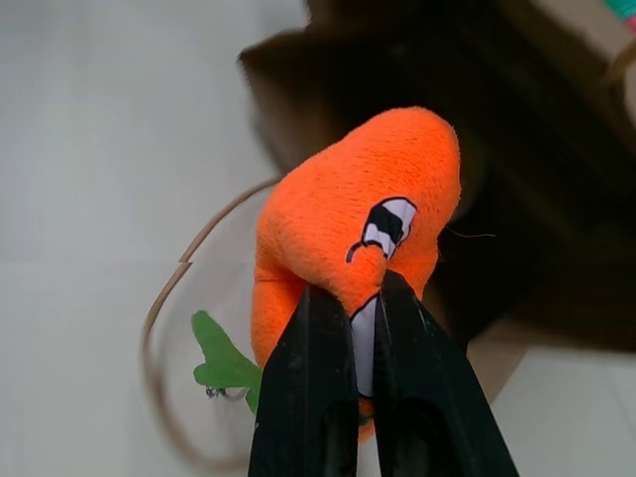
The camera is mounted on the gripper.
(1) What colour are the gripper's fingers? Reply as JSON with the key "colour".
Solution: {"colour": "black"}
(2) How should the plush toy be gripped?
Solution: Squeeze its soft body gently but firmly so it doesn't slip out or get torn.
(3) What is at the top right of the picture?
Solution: It looks like an open brown paper bag or cardboard box with a dark interior.
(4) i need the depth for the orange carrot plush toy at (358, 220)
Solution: 8.4 centimeters
